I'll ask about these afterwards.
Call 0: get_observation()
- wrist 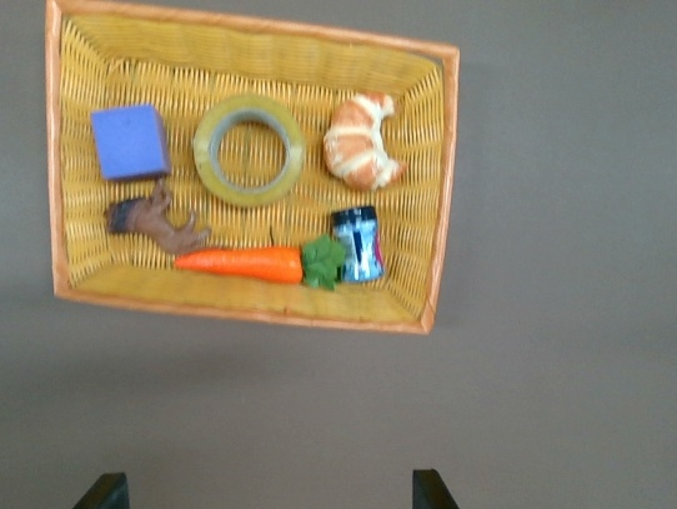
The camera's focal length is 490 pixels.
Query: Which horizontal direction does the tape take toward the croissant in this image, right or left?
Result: right
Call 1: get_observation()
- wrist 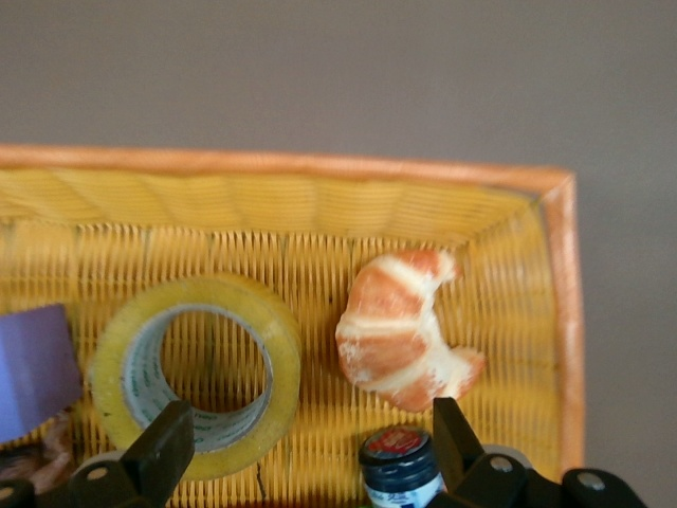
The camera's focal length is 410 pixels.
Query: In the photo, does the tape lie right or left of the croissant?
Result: left
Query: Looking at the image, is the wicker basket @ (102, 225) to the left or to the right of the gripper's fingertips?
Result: left
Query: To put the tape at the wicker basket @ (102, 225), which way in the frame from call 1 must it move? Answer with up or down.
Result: up
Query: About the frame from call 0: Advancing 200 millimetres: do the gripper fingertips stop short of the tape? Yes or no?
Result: yes
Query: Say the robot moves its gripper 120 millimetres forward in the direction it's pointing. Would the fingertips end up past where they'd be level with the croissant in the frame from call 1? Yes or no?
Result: yes
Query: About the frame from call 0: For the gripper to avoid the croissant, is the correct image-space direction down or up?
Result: down
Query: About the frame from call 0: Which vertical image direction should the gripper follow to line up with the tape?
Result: up
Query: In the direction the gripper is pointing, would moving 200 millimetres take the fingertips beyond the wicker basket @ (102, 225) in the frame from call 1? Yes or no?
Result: yes
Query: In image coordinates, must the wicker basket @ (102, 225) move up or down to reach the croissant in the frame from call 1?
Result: down
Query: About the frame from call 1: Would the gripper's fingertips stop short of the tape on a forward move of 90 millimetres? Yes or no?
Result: no
